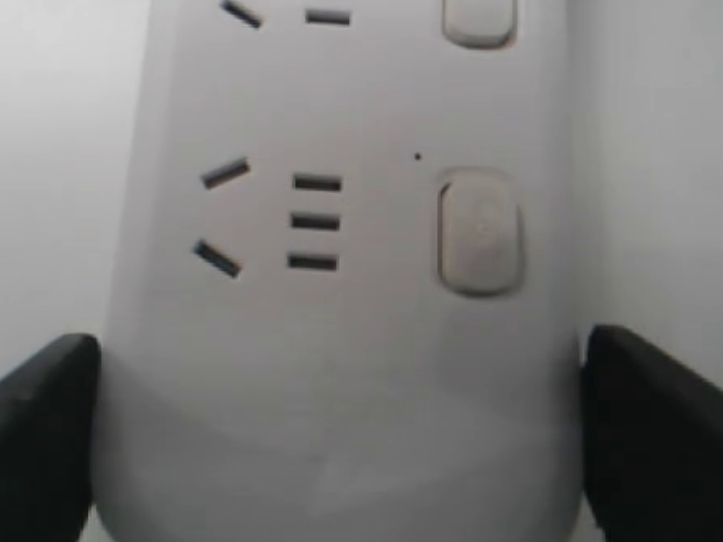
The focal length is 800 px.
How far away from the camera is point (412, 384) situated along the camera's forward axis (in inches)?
3.90

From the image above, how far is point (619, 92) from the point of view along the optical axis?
6.40 inches

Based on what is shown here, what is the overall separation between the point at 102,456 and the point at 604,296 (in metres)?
0.094

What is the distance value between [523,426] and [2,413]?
2.56 inches

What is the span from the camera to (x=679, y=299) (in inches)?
6.08

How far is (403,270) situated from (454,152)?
2.0 centimetres

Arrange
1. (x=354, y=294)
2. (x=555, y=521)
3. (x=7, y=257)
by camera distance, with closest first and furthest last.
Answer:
(x=555, y=521), (x=354, y=294), (x=7, y=257)

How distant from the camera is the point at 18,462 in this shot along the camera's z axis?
8.8 centimetres

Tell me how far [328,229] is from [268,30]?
1.29 inches

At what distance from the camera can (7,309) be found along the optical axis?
141mm

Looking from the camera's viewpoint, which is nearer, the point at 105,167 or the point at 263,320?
the point at 263,320

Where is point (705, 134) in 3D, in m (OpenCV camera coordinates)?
(0.069, -0.027, 0.162)

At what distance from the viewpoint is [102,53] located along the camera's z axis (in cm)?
15.3

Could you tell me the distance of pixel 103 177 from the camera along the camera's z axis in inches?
5.81

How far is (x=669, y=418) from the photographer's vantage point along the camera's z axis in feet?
0.313

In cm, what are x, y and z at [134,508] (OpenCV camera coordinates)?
(-2.0, 2.1, 7.2)

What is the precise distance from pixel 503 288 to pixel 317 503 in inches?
1.51

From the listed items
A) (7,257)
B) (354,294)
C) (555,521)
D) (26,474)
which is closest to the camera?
(555,521)

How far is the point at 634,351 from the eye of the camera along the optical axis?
0.107 m

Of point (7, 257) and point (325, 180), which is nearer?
point (325, 180)

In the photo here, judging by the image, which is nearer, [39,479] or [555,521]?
[555,521]

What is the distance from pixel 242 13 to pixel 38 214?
0.184 ft

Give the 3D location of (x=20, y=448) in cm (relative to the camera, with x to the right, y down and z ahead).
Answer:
(-3.7, 1.9, 8.9)
